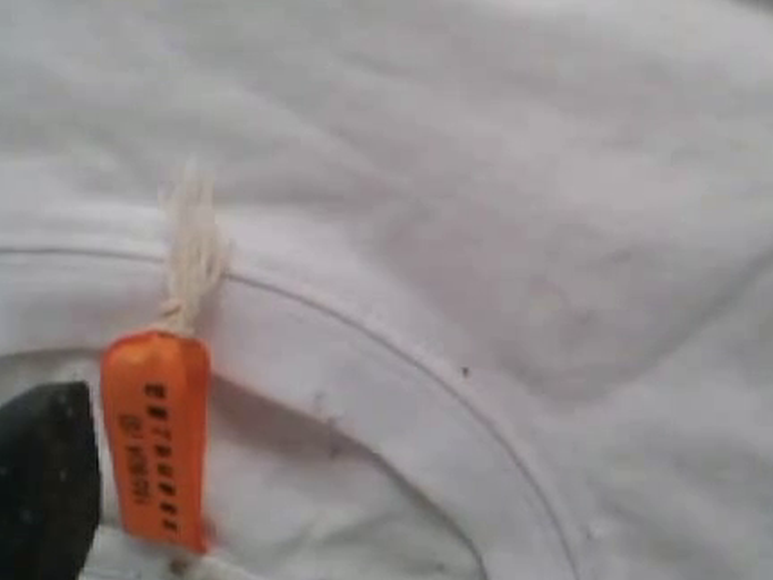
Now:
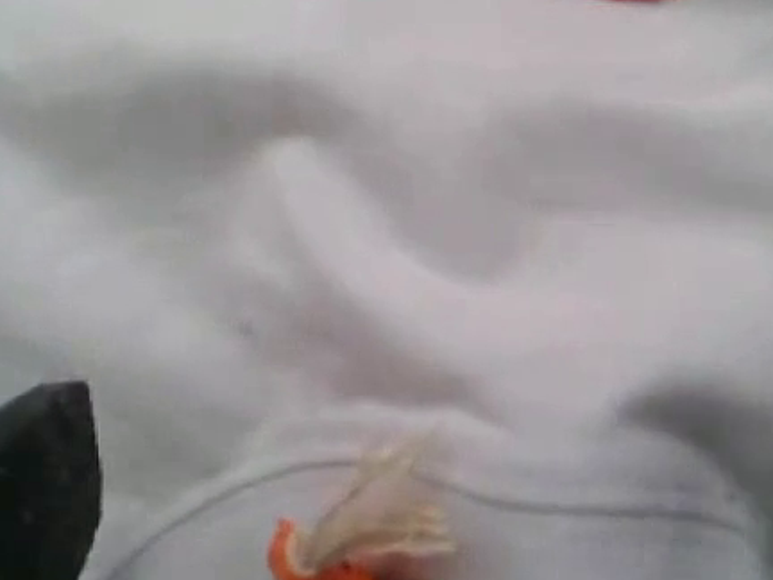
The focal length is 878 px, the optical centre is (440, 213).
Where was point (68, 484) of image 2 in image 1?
on the gripper
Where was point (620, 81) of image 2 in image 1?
out of view
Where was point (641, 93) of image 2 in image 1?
out of view
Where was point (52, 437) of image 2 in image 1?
on the gripper
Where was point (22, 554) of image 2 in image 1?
on the gripper
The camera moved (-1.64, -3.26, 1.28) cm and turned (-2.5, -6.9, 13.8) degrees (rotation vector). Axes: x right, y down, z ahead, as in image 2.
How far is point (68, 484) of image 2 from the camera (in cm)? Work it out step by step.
In image 1: it moves with the camera, so can't triangulate
Depth by eye: about 11.0 cm
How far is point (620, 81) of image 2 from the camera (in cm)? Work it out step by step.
In image 1: out of view, so can't triangulate
Depth by eye: about 13.7 cm
